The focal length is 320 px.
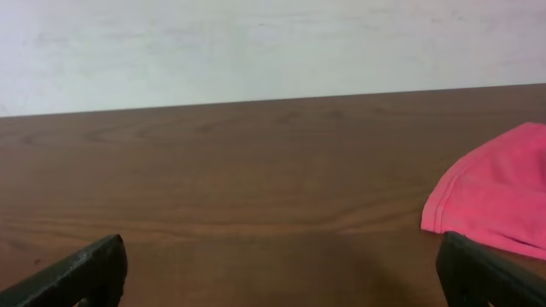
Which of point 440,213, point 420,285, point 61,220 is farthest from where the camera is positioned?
point 61,220

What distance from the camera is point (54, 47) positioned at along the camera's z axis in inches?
22.28

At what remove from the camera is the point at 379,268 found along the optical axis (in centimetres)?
28.1

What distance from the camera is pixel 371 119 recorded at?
513 mm

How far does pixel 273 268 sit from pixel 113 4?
1.661 feet

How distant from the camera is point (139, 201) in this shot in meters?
0.383

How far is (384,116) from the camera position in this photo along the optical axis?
1.705 feet

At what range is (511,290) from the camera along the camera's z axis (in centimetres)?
6.7

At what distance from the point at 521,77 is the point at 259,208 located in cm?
57.7

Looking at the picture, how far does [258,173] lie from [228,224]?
3.63 inches

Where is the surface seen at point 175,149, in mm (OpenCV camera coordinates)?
(-145, -7, 478)

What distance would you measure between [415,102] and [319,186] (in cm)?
29.6

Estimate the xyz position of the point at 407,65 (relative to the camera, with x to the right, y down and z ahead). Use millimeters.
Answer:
(249, -164, 576)

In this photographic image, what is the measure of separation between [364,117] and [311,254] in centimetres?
29.4

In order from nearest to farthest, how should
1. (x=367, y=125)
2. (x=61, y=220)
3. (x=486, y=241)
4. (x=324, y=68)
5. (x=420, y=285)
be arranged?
(x=420, y=285)
(x=486, y=241)
(x=61, y=220)
(x=367, y=125)
(x=324, y=68)

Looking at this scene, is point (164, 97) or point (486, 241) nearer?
point (486, 241)

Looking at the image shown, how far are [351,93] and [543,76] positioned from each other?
0.365 m

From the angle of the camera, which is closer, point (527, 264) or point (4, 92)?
point (527, 264)

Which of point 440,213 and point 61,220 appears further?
point 61,220

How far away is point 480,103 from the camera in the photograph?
536 millimetres

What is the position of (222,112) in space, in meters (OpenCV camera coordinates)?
(-0.091, -0.074, 0.574)

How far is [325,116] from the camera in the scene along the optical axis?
534 mm

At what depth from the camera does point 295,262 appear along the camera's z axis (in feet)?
0.960
